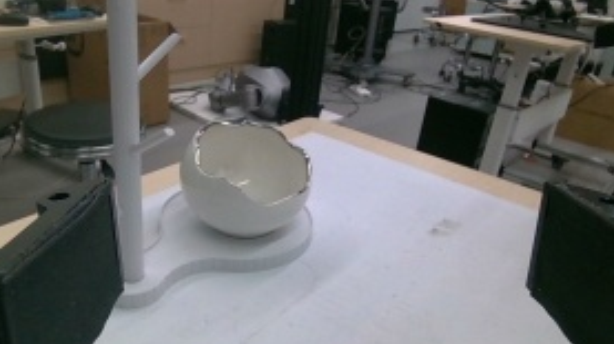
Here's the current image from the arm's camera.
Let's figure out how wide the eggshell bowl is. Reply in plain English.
132 mm, roughly.

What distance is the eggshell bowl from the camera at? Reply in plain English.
That's 537 mm.

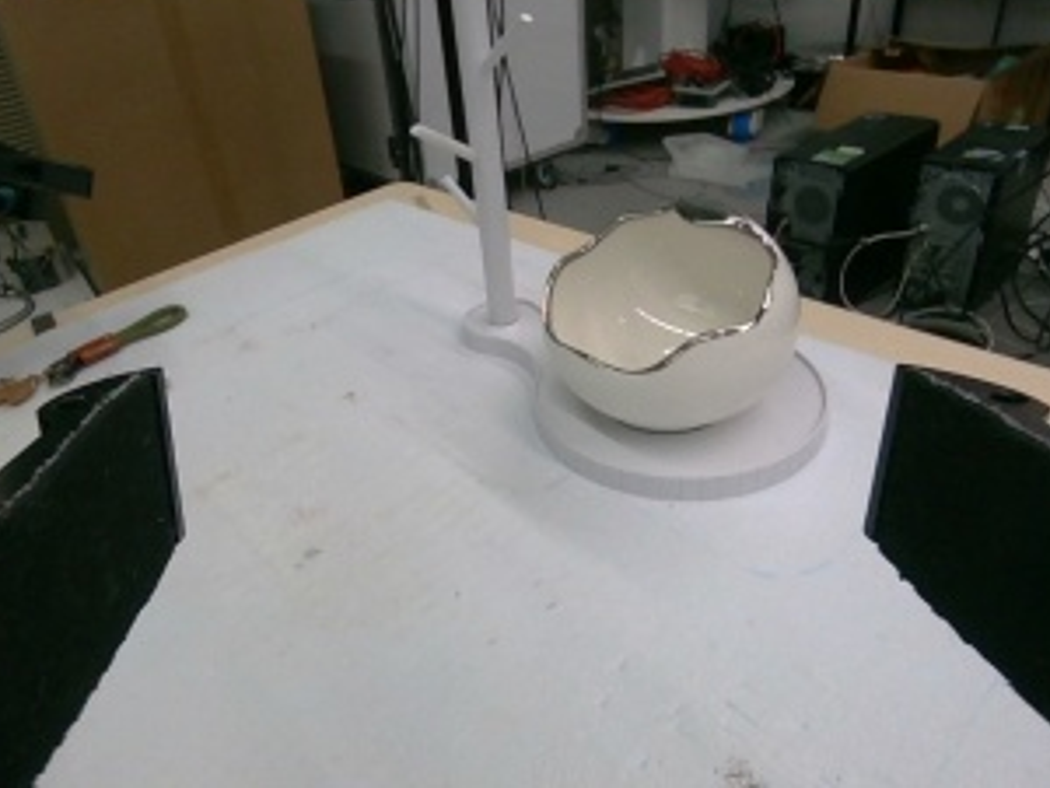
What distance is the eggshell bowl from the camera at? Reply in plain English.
That's 441 mm.

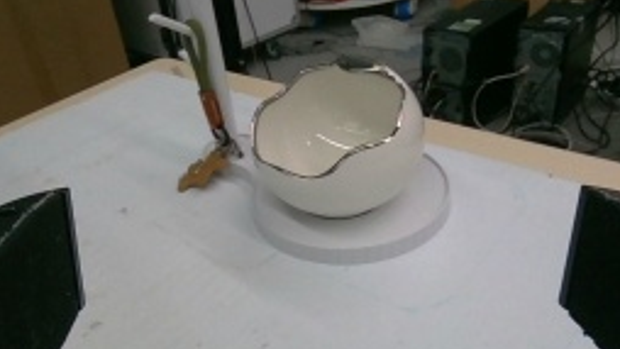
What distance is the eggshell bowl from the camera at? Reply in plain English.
That's 445 mm.

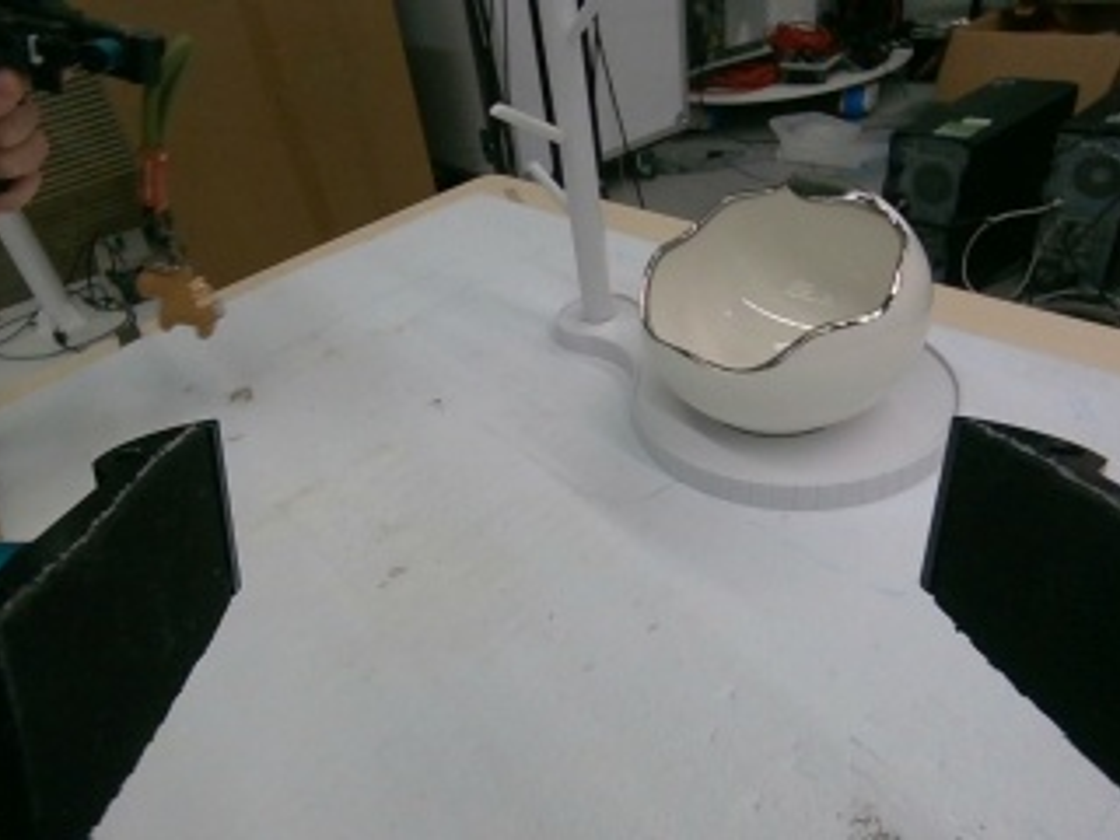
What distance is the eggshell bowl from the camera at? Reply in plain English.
That's 400 mm.

